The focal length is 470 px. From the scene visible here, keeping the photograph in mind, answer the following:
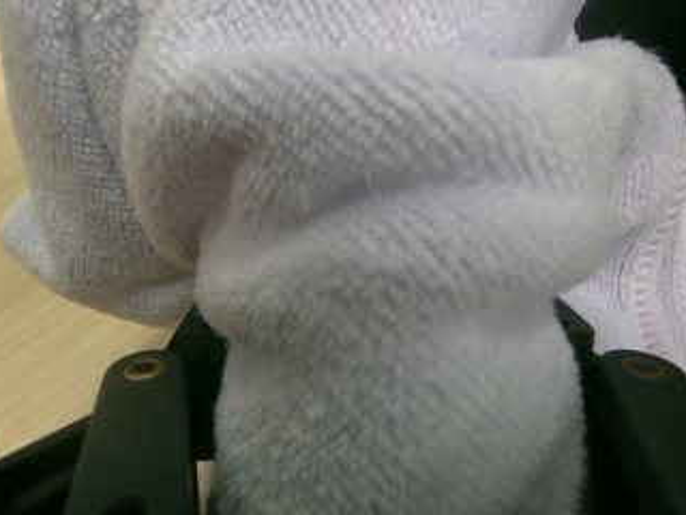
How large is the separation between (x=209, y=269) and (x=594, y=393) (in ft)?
0.205

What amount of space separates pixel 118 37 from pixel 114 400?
0.053 meters

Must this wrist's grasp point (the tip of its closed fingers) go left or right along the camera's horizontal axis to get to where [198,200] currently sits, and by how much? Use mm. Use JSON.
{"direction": "left", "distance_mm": 25}

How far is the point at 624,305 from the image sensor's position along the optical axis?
10.4 centimetres

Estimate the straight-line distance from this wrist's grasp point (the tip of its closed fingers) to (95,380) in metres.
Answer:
0.141

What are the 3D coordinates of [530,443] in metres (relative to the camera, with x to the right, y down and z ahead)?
(0.024, 0.024, 0.060)

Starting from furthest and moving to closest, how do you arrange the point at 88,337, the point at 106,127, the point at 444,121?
the point at 88,337 → the point at 106,127 → the point at 444,121

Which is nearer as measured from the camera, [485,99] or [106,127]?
[485,99]

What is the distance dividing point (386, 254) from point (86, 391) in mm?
185

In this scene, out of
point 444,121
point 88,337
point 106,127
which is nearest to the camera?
point 444,121

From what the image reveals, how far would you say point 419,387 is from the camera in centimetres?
5.5

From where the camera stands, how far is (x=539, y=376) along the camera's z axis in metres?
0.062

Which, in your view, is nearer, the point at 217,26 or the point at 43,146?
the point at 217,26

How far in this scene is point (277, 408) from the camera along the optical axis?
60mm

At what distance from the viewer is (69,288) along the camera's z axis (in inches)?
3.70

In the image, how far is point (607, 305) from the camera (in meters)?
0.103

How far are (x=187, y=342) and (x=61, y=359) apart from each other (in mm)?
146

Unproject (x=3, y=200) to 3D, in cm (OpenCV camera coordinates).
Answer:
(-16.1, -2.7, 21.2)

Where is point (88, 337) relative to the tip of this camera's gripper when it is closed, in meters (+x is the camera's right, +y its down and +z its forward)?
(-0.116, 0.028, 0.084)

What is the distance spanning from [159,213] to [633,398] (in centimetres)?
7.4

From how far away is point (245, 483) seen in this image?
6.1cm

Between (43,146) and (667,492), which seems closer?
(667,492)

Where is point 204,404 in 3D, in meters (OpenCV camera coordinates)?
(-0.024, 0.025, 0.079)

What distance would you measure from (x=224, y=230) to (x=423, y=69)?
0.033m

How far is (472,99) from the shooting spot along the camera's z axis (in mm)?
53

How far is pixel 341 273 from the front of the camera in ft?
0.180

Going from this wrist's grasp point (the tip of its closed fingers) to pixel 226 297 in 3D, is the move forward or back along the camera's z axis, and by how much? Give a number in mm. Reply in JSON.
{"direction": "back", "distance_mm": 53}
